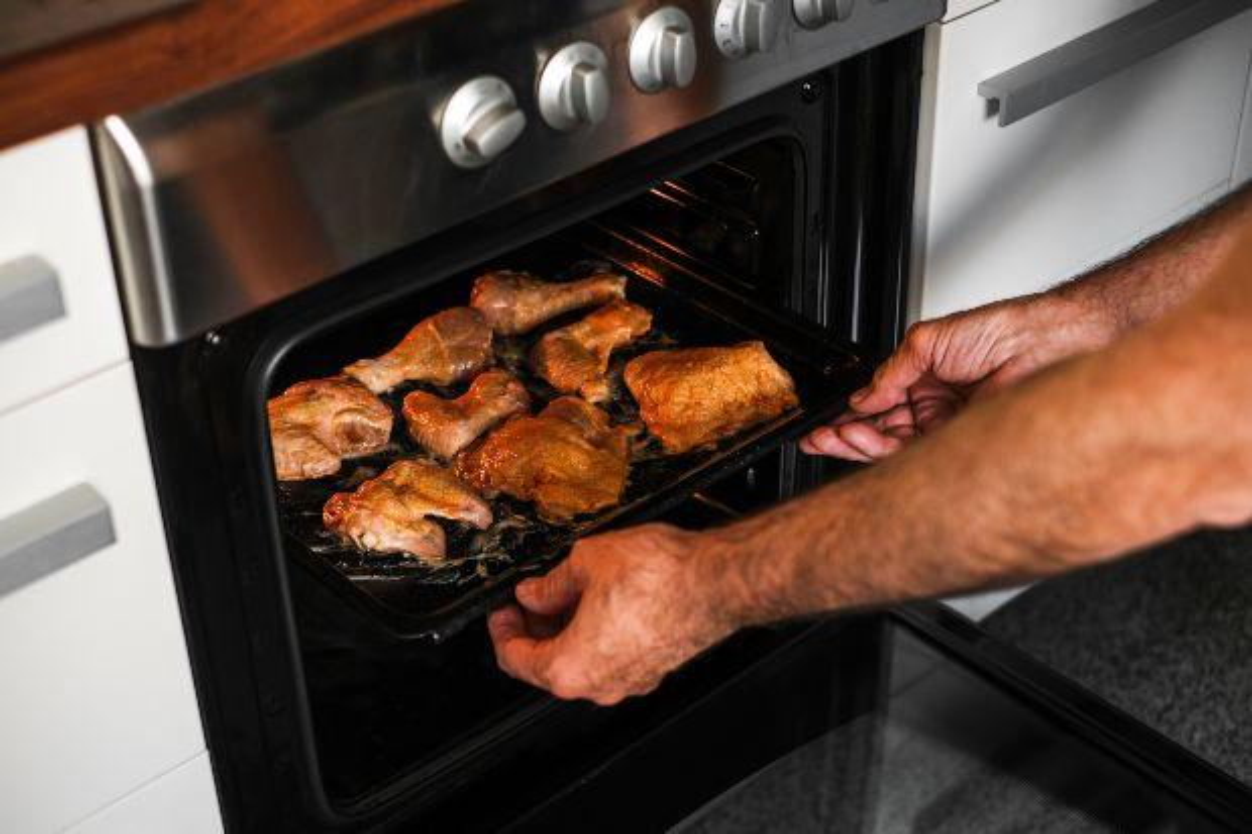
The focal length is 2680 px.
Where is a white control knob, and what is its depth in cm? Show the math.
Location: (479, 122)
Edge pixels: (455, 162), (503, 81)
Span in the image = √((503 − 455)² + (162 − 81)²) = 94 px
True span ≈ 5.3 cm
Depth = focal length × true span / span in the image = 2680 × 5.3 / 94 = 151.1 cm
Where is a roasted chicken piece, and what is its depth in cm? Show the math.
Location: (554, 459)
Edge pixels: (457, 465), (629, 455)
Span in the image = √((629 − 457)² + (465 − 455)²) = 172 px
True span ≈ 11.3 cm
Depth = focal length × true span / span in the image = 2680 × 11.3 / 172 = 176.1 cm
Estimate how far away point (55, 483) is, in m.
1.477
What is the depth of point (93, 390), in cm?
146.6
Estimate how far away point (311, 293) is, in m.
1.546
